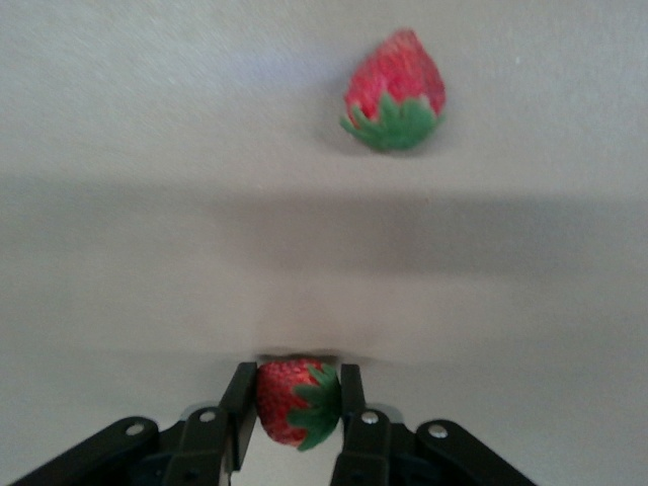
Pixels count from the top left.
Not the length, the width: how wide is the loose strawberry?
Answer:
31 mm.
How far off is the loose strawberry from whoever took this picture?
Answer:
109 mm.
